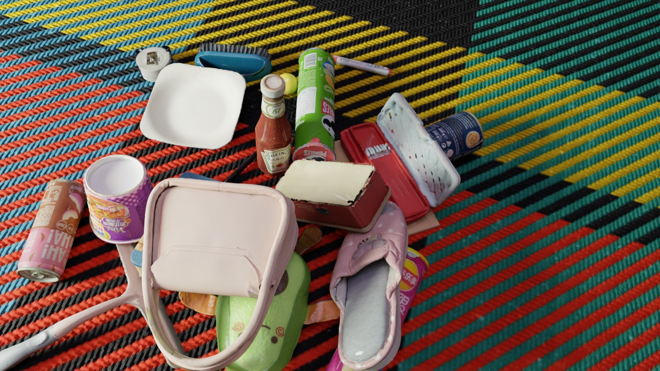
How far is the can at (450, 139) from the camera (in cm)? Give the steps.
Opposite edges: (433, 140), (477, 119)
True span ≈ 8.5 cm
Span in the image = √((477 - 433)² + (140 - 119)²) = 49 px
Focal length ≈ 470 px
Depth = focal length × true span / span in the image = 470 × 8.5 / 49 = 81.5 cm
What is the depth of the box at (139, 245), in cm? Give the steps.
Opposite edges: (202, 175), (132, 263)
True span ≈ 16.9 cm
Span in the image = √((202 - 132)² + (263 - 175)²) = 112 px
Depth = focal length × true span / span in the image = 470 × 16.9 / 112 = 70.9 cm
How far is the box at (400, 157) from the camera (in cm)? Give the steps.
Opposite edges: (355, 125), (422, 216)
True span ≈ 18.6 cm
Span in the image = √((422 - 355)² + (216 - 125)²) = 113 px
Depth = focal length × true span / span in the image = 470 × 18.6 / 113 = 77.4 cm
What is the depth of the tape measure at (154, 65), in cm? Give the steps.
Opposite edges: (135, 61), (172, 61)
True span ≈ 6.9 cm
Span in the image = 172 - 135 = 37 px
Depth = focal length × true span / span in the image = 470 × 6.9 / 37 = 87.6 cm
